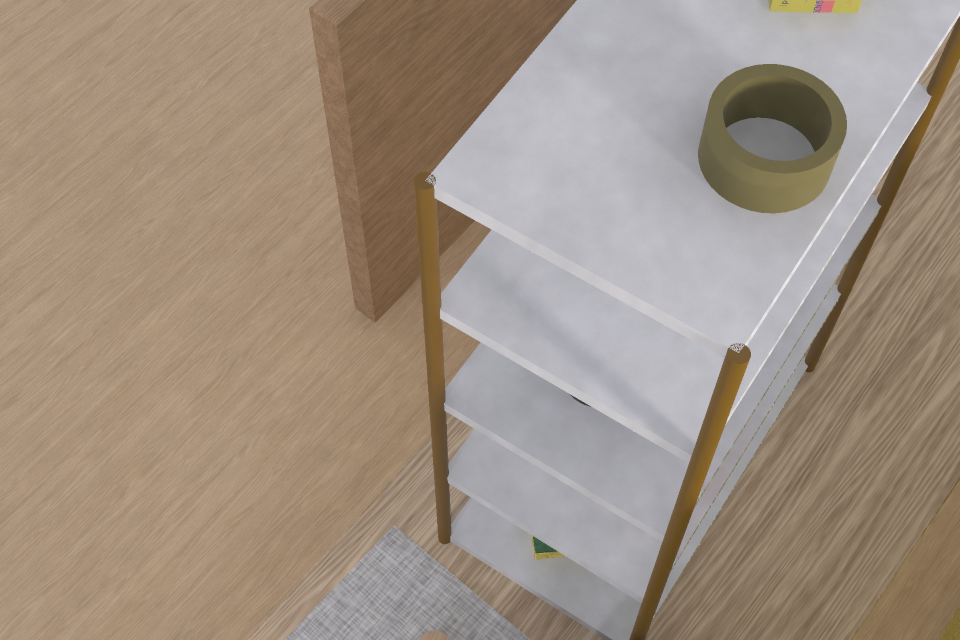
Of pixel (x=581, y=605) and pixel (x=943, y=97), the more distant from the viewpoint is pixel (x=943, y=97).
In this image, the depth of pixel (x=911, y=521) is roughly 1.61 meters.
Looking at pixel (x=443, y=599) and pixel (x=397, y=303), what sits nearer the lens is pixel (x=443, y=599).
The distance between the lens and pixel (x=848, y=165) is 0.98 meters.
